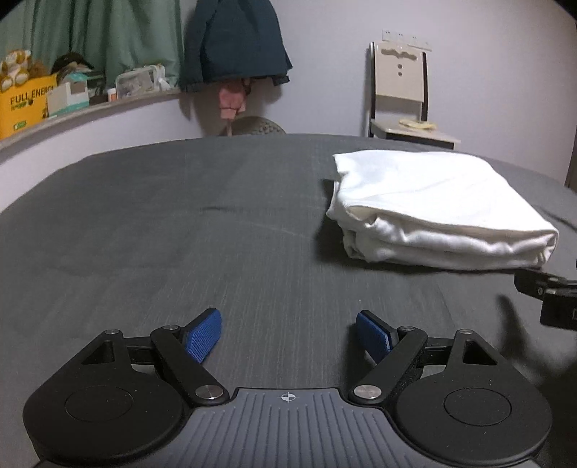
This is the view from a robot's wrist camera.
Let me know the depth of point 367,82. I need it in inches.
about 55.4 in
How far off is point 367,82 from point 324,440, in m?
about 1.815 m
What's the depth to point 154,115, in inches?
about 39.8 in
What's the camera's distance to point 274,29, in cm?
about 102.6 cm
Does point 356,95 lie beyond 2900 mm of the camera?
no
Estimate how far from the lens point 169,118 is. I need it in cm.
about 114.3 cm
